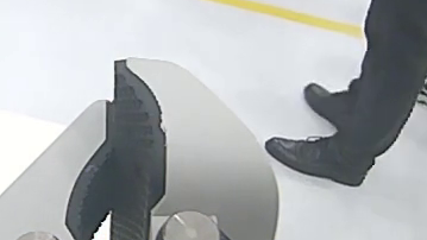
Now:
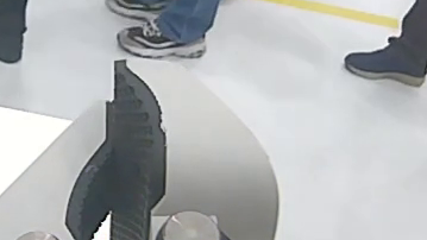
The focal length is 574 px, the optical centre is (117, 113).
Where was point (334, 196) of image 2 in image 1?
[356, 217]
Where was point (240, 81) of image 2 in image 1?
[266, 101]
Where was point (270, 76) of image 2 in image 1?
[294, 95]
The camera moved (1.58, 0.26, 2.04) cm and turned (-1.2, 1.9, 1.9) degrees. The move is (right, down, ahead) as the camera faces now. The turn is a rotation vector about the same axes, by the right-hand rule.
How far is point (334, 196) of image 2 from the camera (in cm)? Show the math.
Match in image 1: (356, 217)
Lens distortion: too large to triangulate
Depth ≈ 142.6 cm
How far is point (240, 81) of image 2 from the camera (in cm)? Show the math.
Match in image 1: (266, 101)
Lens distortion: small
Without the rotation = (266, 101) rotated by (1.2, -1.9, -1.9) degrees = (245, 85)
Shift in x = 245 - 240 = 5 px, too small to triangulate
Depth ≈ 175.6 cm
